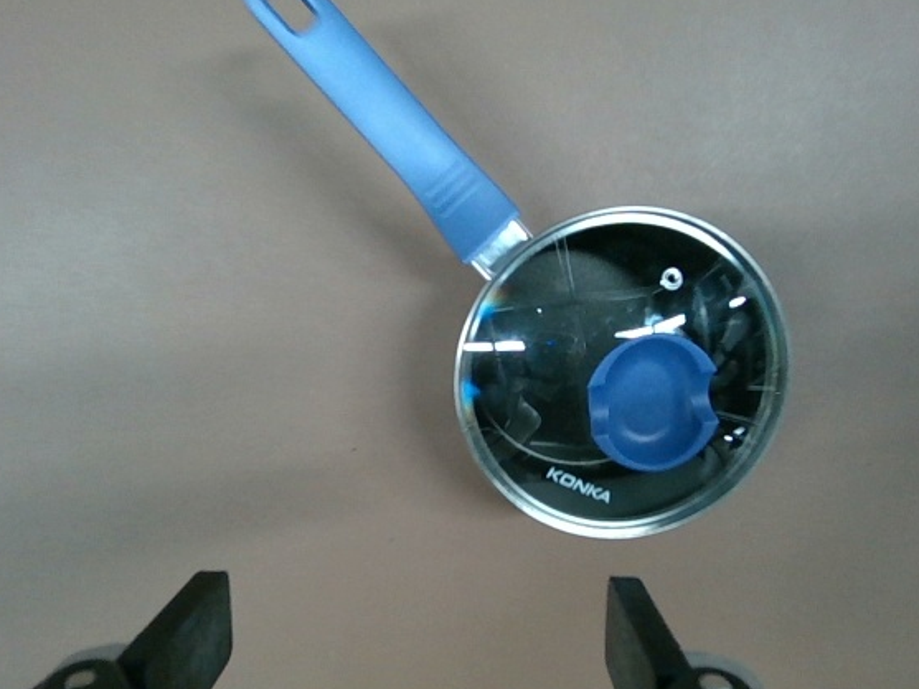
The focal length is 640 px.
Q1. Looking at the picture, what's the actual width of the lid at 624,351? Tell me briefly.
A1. I'd estimate 16.6cm.

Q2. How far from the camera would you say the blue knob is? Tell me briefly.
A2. About 28.5cm.

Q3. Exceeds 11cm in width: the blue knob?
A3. Nope.

